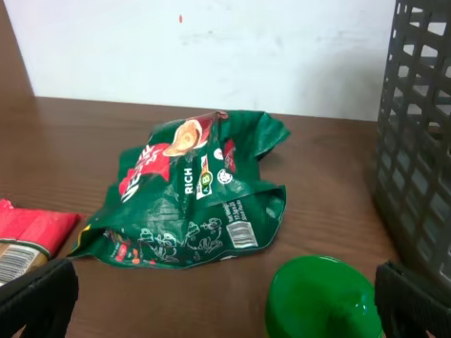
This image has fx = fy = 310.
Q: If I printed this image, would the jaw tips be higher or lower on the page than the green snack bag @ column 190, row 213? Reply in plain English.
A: The jaw tips are lower in the image.
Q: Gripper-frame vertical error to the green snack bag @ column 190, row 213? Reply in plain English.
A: It's 84mm down.
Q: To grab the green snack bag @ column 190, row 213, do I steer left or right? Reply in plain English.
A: Left, that's it.
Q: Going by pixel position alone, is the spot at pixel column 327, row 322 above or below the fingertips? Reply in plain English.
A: In the camera image, the spot at pixel column 327, row 322 is below the fingertips.
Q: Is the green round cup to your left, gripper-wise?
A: nope
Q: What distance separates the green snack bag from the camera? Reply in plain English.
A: About 272mm.
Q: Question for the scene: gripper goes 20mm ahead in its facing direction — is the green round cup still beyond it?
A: yep
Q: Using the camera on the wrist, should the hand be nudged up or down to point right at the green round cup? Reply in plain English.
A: Down in the wrist-cam view.
